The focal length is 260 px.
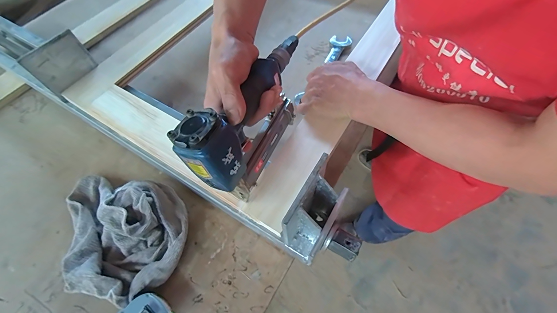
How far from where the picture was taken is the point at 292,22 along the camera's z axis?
26.47 inches

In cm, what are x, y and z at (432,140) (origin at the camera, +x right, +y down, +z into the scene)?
(17.7, -1.8, 30.0)

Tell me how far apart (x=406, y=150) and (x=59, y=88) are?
678mm

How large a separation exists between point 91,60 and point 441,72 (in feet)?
2.00

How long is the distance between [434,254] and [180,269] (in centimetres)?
105.9

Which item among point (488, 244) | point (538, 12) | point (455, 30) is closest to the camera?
point (538, 12)

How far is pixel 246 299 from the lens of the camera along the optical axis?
1.215ft

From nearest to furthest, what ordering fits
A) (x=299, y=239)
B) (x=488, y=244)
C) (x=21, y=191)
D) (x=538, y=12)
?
(x=538, y=12)
(x=299, y=239)
(x=21, y=191)
(x=488, y=244)

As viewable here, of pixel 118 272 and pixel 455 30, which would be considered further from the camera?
pixel 118 272

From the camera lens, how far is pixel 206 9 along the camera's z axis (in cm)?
60.6

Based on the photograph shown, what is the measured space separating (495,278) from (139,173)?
131.0 cm

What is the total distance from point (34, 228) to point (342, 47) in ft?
2.31

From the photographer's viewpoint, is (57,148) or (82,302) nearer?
(82,302)

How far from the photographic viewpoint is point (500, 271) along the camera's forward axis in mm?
1031

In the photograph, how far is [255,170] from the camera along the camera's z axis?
35.5 centimetres

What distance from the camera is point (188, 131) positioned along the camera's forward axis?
0.822 feet

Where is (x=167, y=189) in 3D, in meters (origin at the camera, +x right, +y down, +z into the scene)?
(-0.184, 0.055, 0.431)

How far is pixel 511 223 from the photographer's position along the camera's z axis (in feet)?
3.66

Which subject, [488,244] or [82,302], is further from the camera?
[488,244]

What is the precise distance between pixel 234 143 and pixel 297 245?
0.564 ft

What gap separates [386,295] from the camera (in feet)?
3.38

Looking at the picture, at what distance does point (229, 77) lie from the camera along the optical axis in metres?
0.28

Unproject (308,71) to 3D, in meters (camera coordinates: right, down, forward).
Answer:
(0.070, -0.201, 0.614)
